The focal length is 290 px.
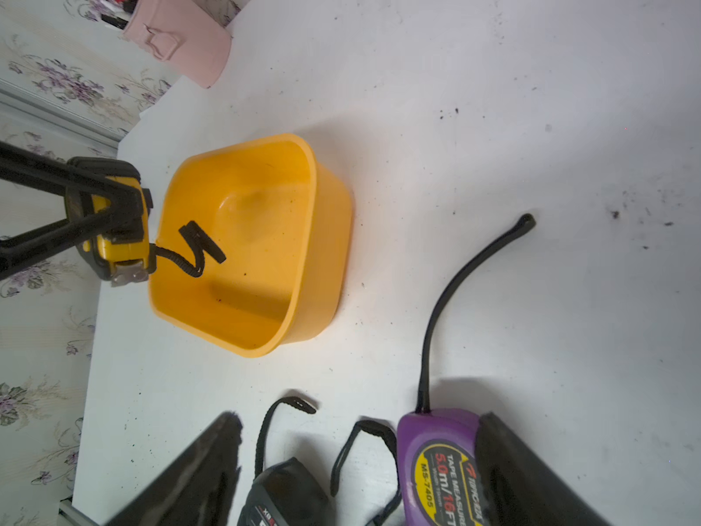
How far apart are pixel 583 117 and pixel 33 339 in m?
0.884

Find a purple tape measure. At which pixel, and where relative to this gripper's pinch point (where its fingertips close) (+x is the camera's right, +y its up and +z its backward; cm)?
[437, 459], offset (4.7, -5.1, -6.8)

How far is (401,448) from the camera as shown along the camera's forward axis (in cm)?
17.8

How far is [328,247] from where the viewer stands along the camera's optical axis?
0.741 feet

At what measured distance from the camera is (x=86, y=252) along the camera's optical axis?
8.05 inches

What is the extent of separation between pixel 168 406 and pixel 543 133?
0.493 m

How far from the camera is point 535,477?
0.068 m

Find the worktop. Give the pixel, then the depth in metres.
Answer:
(520, 136), 0.194 metres

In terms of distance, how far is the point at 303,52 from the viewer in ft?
1.136

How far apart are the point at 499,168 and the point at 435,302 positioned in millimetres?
95

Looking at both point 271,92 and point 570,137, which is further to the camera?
point 271,92

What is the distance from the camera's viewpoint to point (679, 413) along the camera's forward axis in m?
0.136

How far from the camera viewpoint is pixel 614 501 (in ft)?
0.473

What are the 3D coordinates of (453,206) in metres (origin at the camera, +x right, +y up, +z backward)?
(0.074, 0.038, -0.213)

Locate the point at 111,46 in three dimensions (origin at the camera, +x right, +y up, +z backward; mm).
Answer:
(-437, 369, -538)

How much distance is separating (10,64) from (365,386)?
84.4 centimetres

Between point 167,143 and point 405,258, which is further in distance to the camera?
point 167,143

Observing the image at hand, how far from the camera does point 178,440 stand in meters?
0.367
